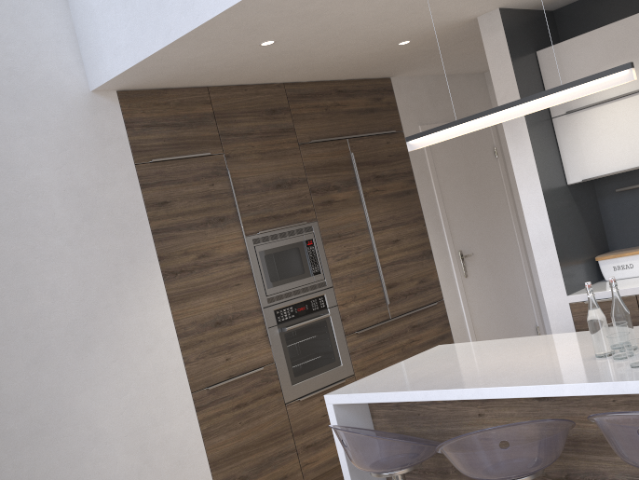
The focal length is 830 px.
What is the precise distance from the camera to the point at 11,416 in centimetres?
377

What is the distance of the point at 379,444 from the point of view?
296 cm

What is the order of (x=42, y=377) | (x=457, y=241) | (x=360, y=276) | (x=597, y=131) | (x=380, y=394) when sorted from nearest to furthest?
(x=380, y=394) < (x=42, y=377) < (x=597, y=131) < (x=360, y=276) < (x=457, y=241)

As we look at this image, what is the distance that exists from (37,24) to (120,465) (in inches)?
87.2

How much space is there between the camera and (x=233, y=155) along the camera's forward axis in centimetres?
487

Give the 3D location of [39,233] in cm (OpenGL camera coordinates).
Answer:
(-133, 3, -400)

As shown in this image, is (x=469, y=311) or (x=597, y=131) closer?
(x=597, y=131)

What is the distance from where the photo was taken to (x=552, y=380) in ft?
8.84

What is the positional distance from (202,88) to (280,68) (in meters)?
0.46

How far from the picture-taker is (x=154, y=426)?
4.23 meters

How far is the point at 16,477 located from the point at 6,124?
1.63 metres

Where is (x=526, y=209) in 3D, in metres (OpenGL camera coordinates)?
(1.18, 0.17, -4.66)

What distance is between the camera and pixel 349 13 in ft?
13.0

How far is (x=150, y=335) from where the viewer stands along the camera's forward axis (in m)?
4.31

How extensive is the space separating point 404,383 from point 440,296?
8.96 feet

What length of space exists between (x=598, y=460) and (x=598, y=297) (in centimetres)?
179

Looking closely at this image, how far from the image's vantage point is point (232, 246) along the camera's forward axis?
4.75 m

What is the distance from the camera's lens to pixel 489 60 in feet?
15.3

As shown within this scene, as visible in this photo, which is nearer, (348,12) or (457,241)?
(348,12)

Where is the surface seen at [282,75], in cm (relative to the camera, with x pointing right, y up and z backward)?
(-22, 99, -503)

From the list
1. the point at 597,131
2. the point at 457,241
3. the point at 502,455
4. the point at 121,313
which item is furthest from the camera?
the point at 457,241

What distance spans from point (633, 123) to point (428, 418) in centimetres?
216

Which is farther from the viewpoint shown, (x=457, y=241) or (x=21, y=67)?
(x=457, y=241)
